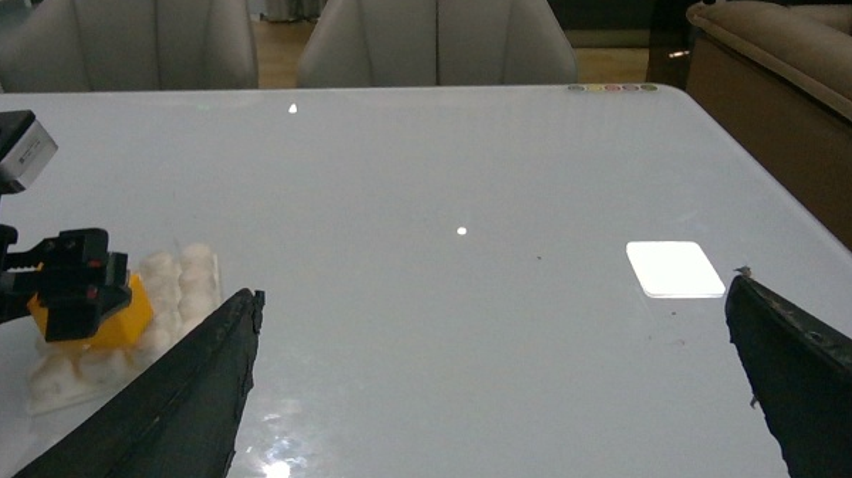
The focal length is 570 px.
Is the block seen at (112, 318) to the gripper's left or to its right? left
How much should the hand move up or down, in its own frame, to line up with the block seen at (112, 318)? No need to be exact. Spell it out. down twenty centimetres
Tell me the along-axis distance from the gripper's tips to the block seen at (112, 318). No need to be exact. Spell it out. nineteen centimetres
